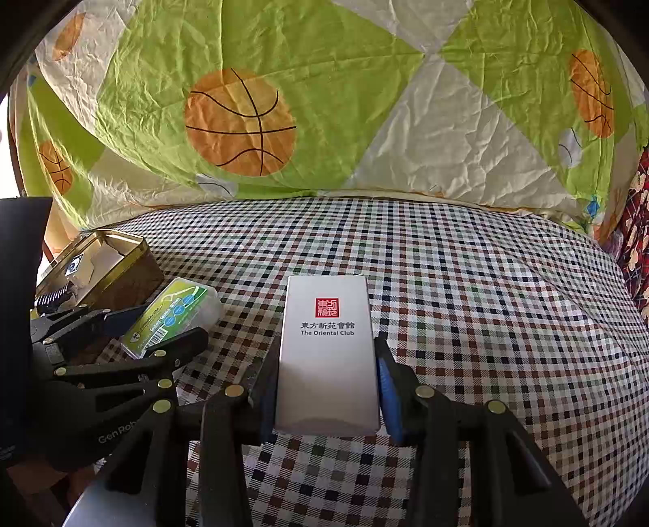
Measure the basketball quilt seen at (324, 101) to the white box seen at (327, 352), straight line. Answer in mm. Around 272 mm
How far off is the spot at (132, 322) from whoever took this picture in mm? Around 145 mm
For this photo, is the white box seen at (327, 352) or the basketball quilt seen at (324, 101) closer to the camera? The white box
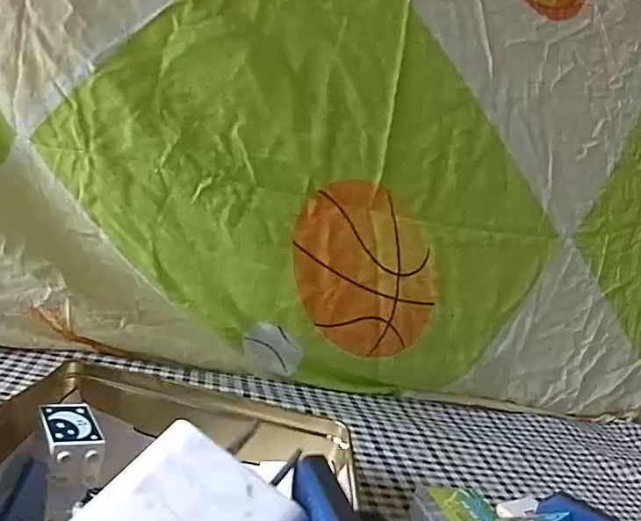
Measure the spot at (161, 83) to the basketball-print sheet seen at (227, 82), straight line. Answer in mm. Around 55 mm
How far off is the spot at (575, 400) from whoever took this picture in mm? Around 612 mm
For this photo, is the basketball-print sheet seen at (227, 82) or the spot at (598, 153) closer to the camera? The basketball-print sheet seen at (227, 82)
